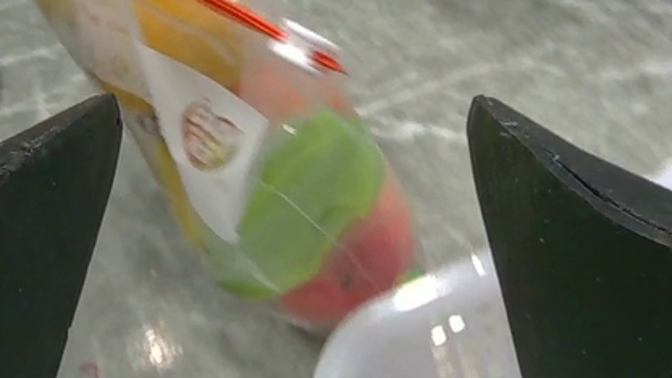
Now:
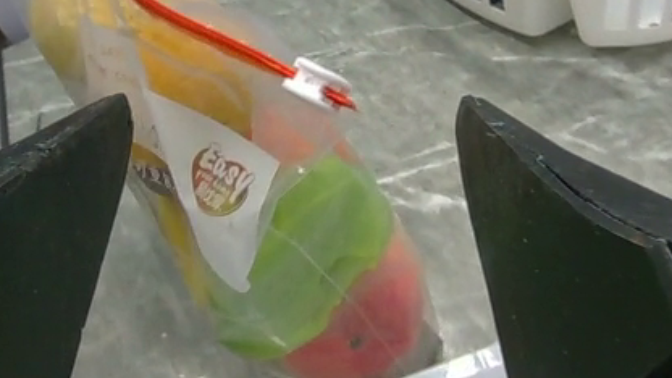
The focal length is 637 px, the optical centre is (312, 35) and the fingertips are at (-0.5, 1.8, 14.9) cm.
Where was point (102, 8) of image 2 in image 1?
out of view
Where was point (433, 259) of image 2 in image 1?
[411, 183]
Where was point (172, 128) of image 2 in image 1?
[163, 81]
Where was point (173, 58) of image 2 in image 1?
[164, 12]
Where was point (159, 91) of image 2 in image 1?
[150, 44]
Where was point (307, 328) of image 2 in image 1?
[298, 273]
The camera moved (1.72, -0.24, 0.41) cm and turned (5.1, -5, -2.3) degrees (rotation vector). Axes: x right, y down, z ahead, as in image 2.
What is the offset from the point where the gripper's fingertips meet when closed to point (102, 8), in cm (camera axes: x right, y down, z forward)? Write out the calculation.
Match in image 1: out of view, so can't triangulate
Depth by eye ≈ 20.9 cm
Right of the camera = (x - centre x) × depth / focal length = (102 - 312) × 20.9 / 637 = -6.9 cm
Down from the camera = (y - centre y) × depth / focal length = (8 - 35) × 20.9 / 637 = -0.9 cm
Offset = (right, down, depth) - fingertips = (-6.9, -0.9, 20.9) - (-0.5, 1.8, 14.9) = (-6.4, -2.7, 6.0) cm
If I closed now, would that point be between the fingertips? no
